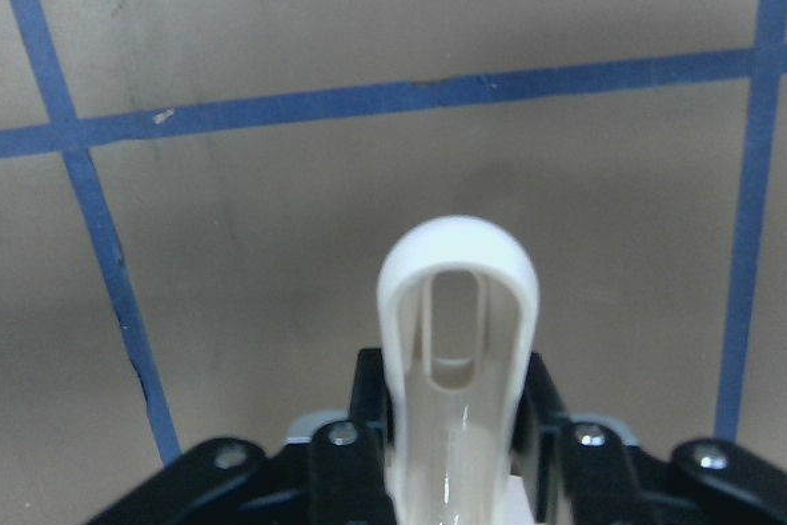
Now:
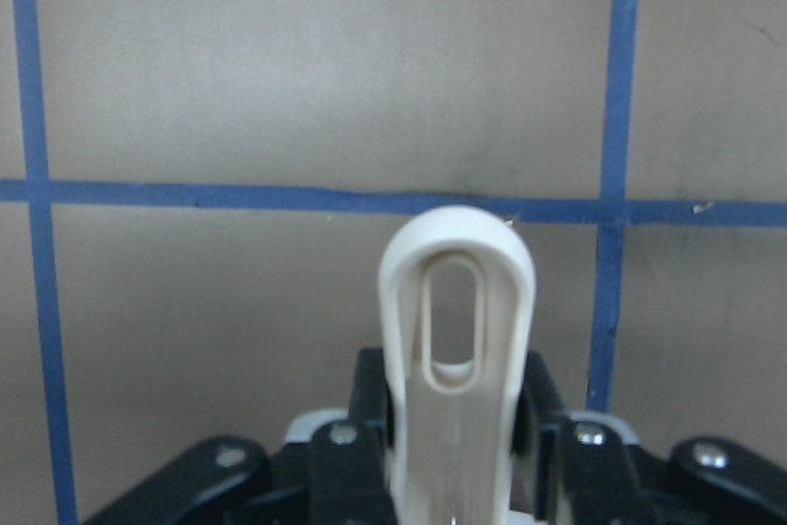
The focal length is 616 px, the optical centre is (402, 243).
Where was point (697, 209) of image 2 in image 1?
[158, 119]
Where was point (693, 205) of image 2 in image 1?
[152, 115]
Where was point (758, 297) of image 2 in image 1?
[256, 206]
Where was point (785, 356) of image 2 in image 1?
[304, 264]
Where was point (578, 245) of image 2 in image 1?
[48, 177]
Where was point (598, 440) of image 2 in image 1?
on the gripper
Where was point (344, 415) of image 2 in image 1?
on the gripper
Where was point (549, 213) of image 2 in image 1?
[3, 146]
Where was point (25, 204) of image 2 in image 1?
out of view
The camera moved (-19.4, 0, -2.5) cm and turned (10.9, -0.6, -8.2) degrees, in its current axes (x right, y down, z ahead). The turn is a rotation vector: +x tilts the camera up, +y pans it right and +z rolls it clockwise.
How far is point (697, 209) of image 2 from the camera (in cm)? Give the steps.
Same point in image 1: (158, 119)
Lens distortion: small
Without the rotation = (158, 119) rotated by (-10.9, 0.6, 8.2) degrees = (183, 206)
Disparity in x = 183 - 697 = -514 px
Pixels from centre = 183 - 402 = -219 px
Depth = (focal length * move right - pixels from centre * move ahead) / disparity = (616 * (-19.4) - (-219) * (-2.5)) / (-514) = (-11950.4 - 547.5) / (-514) = -12497.9 / (-514) = 24.3 cm
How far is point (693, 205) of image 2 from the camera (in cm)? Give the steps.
Same point in image 1: (152, 115)
Lens distortion: small
Without the rotation = (152, 115) rotated by (-10.9, 0.6, 8.2) degrees = (178, 201)
Disparity in x = 178 - 693 = -515 px
Pixels from centre = 178 - 402 = -224 px
Depth = (focal length * move right - pixels from centre * move ahead) / disparity = (616 * (-19.4) - (-224) * (-2.5)) / (-515) = (-11950.4 - 560) / (-515) = -12510.4 / (-515) = 24.3 cm
